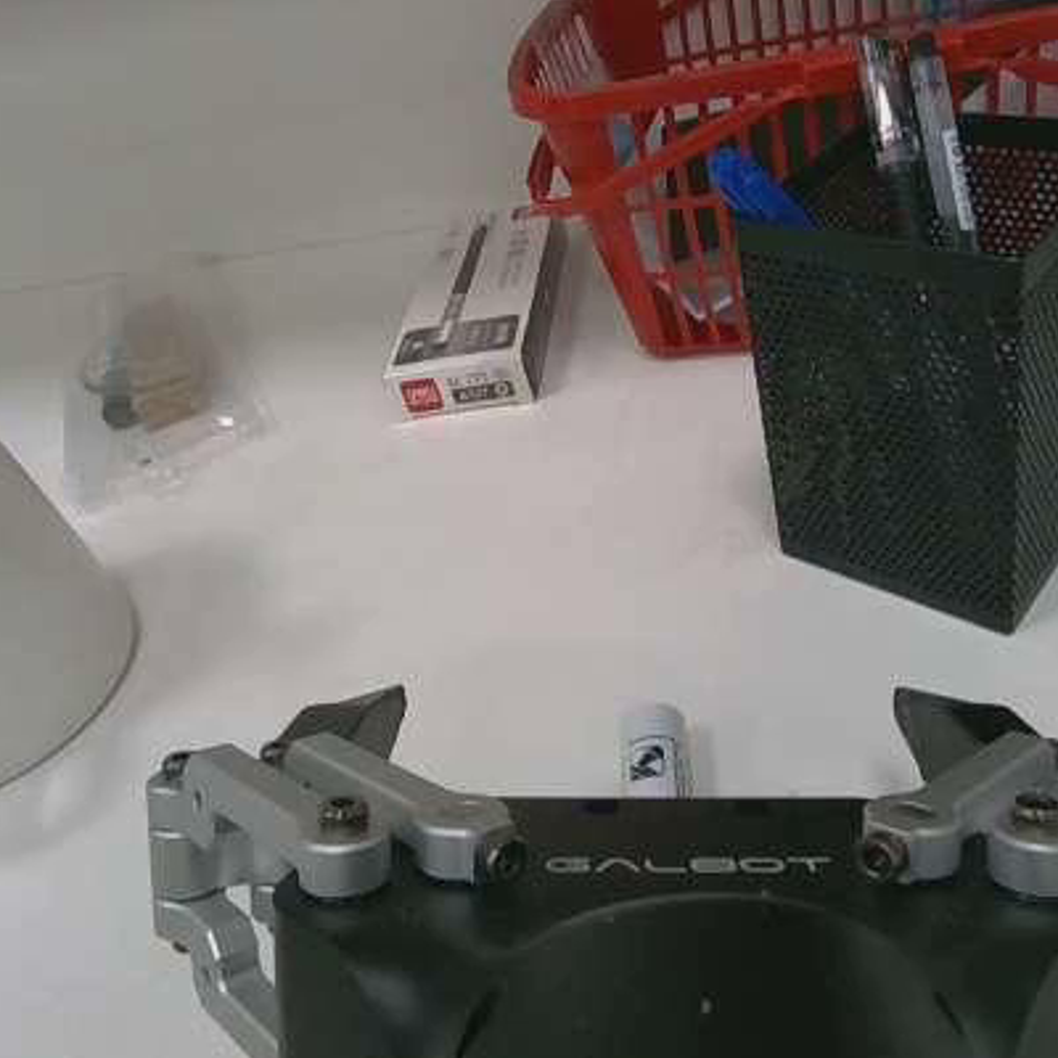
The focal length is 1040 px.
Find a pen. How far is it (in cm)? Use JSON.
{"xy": [651, 752], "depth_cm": 24.8}
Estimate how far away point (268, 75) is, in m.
0.519
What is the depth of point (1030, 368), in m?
0.223
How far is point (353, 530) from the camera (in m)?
0.366
